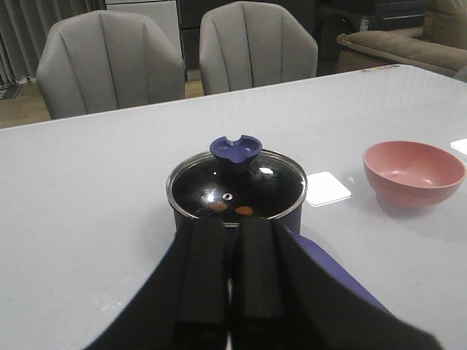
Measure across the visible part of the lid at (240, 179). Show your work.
Real size ≈ 17.0 cm
Edge pixels: (167, 194), (301, 167)
Size in pixels = √((301 − 167)² + (194 − 167)²) = 137 px
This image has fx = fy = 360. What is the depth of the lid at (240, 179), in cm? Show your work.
Depth = focal length × real size / size in pixels = 360 × 17.0 / 137 = 44.7 cm
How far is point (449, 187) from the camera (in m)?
0.463
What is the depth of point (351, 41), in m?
1.834
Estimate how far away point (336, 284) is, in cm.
7.7
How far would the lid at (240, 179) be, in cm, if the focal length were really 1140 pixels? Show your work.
Depth = focal length × real size / size in pixels = 1140 × 17.0 / 137 = 141.5 cm
